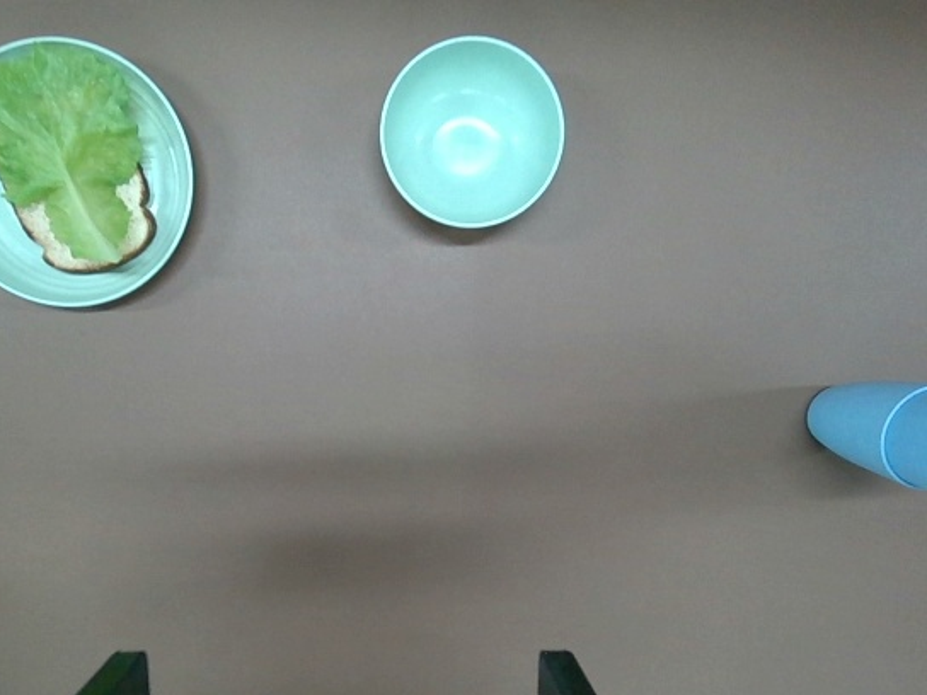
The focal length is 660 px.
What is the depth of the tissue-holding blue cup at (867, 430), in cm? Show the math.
Real size ≈ 6.7 cm
Opposite edges: (867, 382), (867, 467)
Size in the image = 467 - 382 = 85 px
Depth = focal length × real size / size in the image = 660 × 6.7 / 85 = 52.0 cm
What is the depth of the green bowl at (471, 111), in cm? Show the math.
Real size ≈ 13.4 cm
Opposite edges: (472, 36), (472, 227)
Size in the image = 227 - 36 = 191 px
Depth = focal length × real size / size in the image = 660 × 13.4 / 191 = 46.3 cm
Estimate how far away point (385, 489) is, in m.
0.571
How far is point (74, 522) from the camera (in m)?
0.569
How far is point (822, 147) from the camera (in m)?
0.536
